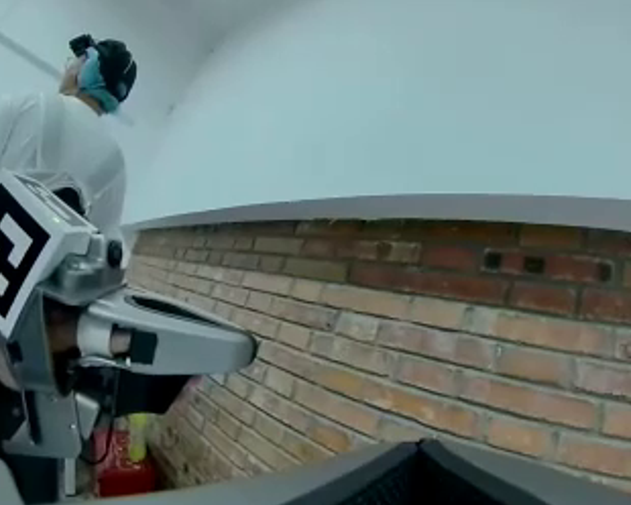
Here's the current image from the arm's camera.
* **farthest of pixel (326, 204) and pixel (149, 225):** pixel (149, 225)
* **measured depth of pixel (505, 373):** 40.1cm
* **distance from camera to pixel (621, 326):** 29.8cm
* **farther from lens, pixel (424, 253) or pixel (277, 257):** pixel (277, 257)
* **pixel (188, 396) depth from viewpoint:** 103.1cm
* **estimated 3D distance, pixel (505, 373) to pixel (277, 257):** 69.2cm
